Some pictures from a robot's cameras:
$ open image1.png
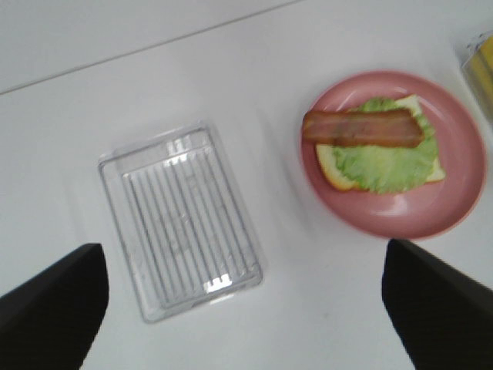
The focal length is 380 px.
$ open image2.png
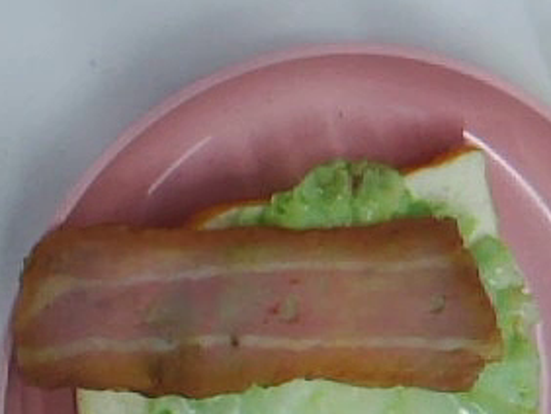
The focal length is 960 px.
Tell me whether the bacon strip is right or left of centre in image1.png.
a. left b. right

b

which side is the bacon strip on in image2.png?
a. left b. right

a

